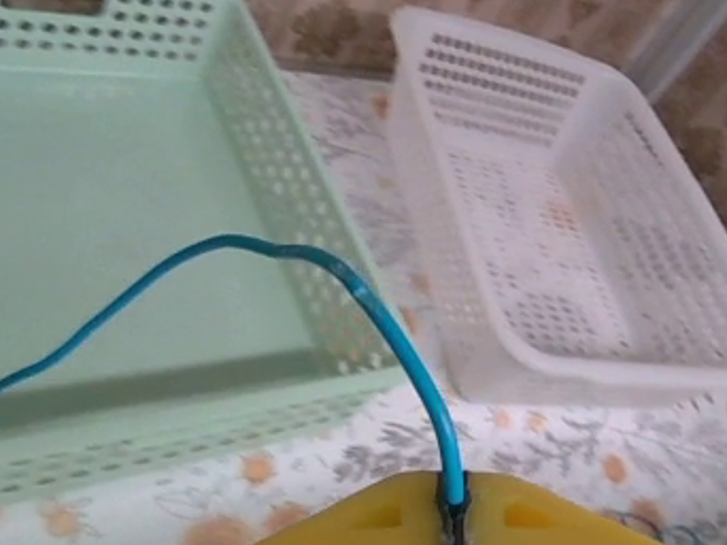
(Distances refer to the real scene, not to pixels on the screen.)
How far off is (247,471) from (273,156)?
0.211 m

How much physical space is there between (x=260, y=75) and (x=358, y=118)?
6.07 inches

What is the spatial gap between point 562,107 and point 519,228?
0.139m

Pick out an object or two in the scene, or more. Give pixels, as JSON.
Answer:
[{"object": "thin blue cable", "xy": [268, 250]}]

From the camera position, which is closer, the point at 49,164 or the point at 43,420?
the point at 43,420

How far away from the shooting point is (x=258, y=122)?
583 millimetres

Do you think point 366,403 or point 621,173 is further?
point 621,173

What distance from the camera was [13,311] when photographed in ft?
1.546

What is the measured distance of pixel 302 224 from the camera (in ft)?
1.780

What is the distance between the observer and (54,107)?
576 mm

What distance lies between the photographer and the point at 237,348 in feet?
1.694

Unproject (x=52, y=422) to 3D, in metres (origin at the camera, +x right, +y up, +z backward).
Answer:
(-0.157, -0.075, -0.442)

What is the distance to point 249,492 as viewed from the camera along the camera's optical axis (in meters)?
0.465

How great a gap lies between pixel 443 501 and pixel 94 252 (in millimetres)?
466

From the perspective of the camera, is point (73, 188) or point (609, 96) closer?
point (73, 188)

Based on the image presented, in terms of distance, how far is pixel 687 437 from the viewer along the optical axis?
2.095 feet

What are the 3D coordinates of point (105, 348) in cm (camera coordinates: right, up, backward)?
(-14.3, -4.1, -48.0)

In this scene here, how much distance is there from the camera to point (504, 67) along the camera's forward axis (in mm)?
718
